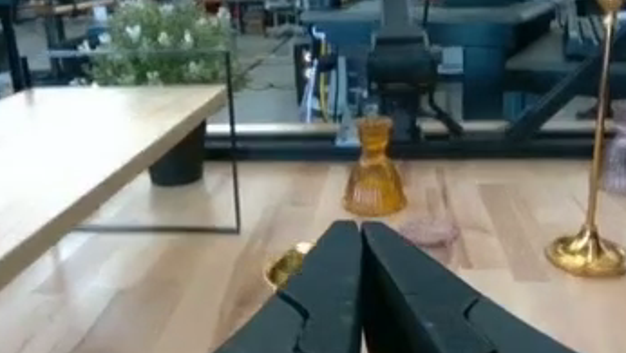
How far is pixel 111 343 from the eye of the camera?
37.2cm

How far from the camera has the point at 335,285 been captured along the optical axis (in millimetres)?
79

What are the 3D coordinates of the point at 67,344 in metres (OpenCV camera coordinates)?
(-0.154, 0.106, 0.372)

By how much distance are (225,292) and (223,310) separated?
2.1cm

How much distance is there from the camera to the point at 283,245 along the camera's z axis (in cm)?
47.1

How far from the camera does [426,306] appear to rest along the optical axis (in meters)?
0.07

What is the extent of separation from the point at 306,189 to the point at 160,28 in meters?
0.24

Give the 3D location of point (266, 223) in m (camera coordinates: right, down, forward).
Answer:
(-0.039, 0.039, 0.503)

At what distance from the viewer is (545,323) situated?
1.214ft

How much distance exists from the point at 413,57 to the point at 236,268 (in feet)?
1.22

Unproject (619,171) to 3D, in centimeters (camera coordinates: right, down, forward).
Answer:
(28.8, -0.6, 55.2)

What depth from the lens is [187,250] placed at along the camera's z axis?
1.546 ft

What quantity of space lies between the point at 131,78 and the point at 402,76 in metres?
0.31

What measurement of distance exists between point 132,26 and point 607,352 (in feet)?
1.76

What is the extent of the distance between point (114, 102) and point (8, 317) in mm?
192

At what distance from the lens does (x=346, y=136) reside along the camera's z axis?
67.7 centimetres

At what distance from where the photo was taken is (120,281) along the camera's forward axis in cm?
43.5

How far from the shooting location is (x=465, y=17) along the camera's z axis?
106.4cm
